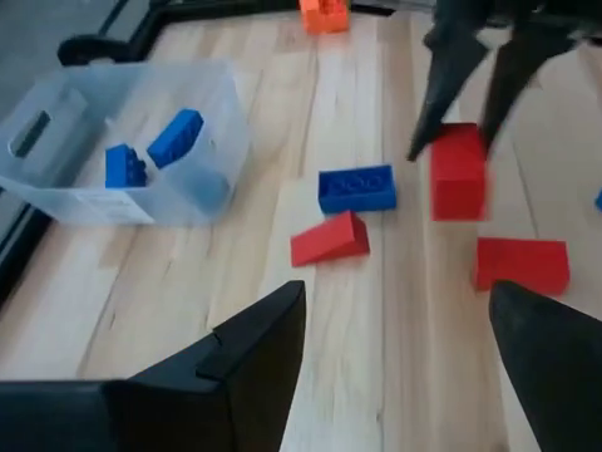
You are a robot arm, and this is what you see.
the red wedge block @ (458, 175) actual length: 5.9 centimetres
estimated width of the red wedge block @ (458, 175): 3.0 centimetres
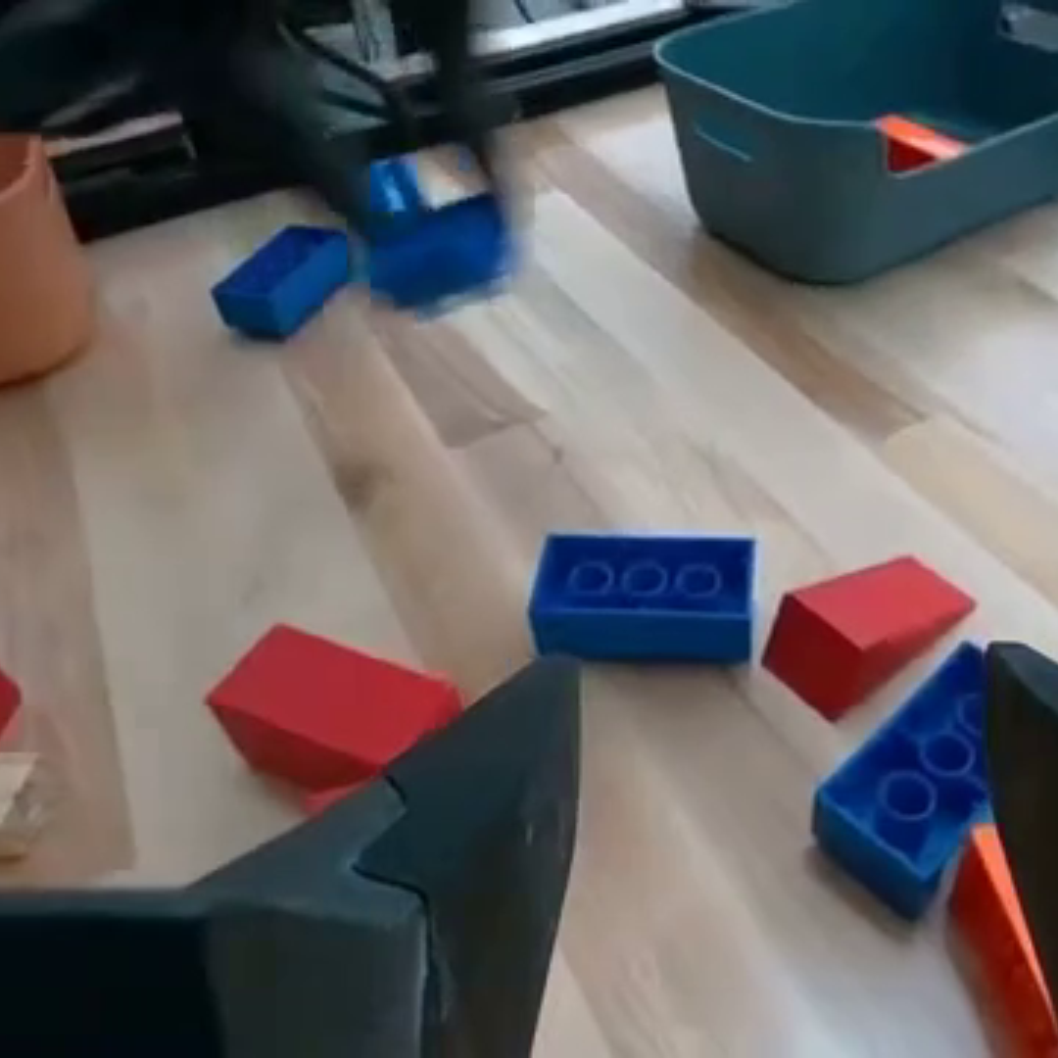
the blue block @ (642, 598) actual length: 6.4 centimetres
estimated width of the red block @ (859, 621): 3.2 centimetres
